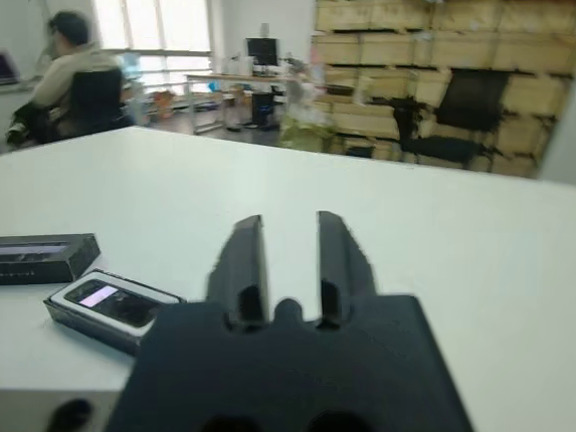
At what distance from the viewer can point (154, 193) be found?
1.673ft

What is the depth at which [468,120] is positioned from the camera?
211.6 cm

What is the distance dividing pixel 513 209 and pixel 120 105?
7.701 ft

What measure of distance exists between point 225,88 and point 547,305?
176.34 inches

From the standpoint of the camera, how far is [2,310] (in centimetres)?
26.1

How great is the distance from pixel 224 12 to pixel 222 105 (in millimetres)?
1487

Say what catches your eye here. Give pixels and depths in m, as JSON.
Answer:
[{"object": "person", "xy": [65, 65], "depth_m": 1.782}]

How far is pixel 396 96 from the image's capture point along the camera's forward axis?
261.7 cm

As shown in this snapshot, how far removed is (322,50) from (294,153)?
2.603m

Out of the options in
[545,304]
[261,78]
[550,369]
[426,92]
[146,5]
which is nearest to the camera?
[550,369]

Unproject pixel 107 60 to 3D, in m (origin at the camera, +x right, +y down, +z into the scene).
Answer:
(-1.146, -0.983, 1.964)

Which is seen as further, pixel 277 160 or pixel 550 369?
pixel 277 160

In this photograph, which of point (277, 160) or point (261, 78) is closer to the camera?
point (277, 160)

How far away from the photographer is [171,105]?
4.246 metres

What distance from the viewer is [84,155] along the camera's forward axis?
0.733 meters

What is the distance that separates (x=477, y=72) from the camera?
2.071 meters

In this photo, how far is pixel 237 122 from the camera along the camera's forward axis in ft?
13.859

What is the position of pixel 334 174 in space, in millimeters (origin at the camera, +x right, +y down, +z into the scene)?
(95, -86, 617)
